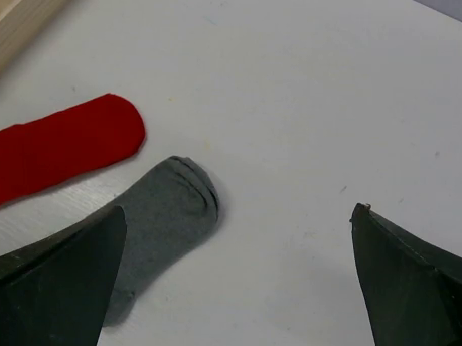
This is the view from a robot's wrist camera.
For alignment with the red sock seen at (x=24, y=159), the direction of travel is left.
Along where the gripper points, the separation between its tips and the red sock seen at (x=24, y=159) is 17.6 centimeters.
